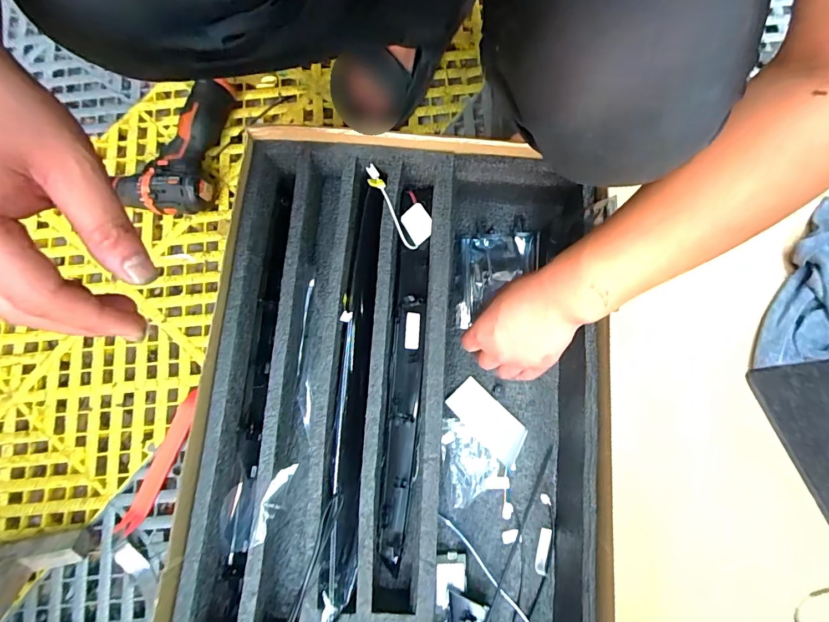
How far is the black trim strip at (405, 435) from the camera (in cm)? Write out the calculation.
Endpoints: (412, 295), (392, 574)
Physical size ≈ 30.1 cm
Size in the image = √((412 - 392)² + (574 - 295)²) = 280 px
Focal length ≈ 430 px
Depth = focal length · physical size / size in the image = 430 · 30.1 / 280 = 46.2 cm
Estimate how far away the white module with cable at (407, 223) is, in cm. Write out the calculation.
Endpoints: (369, 163), (418, 248)
Physical size ≈ 11.2 cm
Size in the image = √((418 - 369)² + (248 - 163)²) = 98 px
Depth = focal length · physical size / size in the image = 430 · 11.2 / 98 = 49.1 cm
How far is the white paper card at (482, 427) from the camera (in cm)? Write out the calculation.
Endpoints: (456, 389), (519, 453)
Physical size ≈ 10.9 cm
Size in the image = √((519 - 456)² + (453 - 389)²) = 90 px
Depth = focal length · physical size / size in the image = 430 · 10.9 / 90 = 52.1 cm
